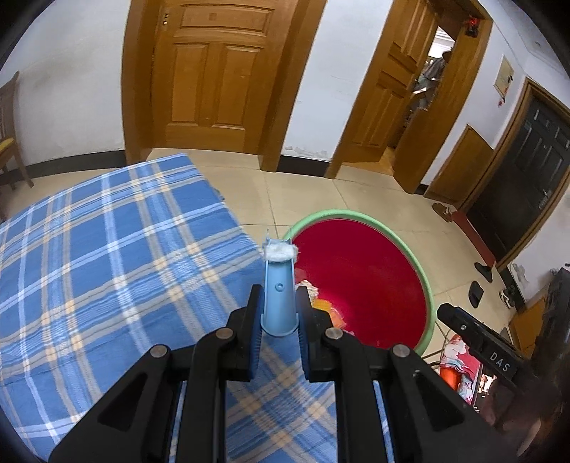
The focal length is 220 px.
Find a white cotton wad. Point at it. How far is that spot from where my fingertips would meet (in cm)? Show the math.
Where the fingertips would meet: at (282, 293), depth ≈ 13.1 cm
White cotton wad: at (280, 251), depth ≈ 13.1 cm
Ahead = object depth - fingertip depth = 13.1 - 13.1 = 0.0 cm
Right of the fingertips ≈ -0.1 cm
Down from the fingertips ≈ -2.5 cm
Distance = sqrt(ahead^2 + right^2 + down^2) = sqrt(0.0^2 + (-0.1)^2 + (-2.5)^2) = 2.5 cm
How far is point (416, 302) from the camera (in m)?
0.280
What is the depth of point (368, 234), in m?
0.343
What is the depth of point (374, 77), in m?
0.944
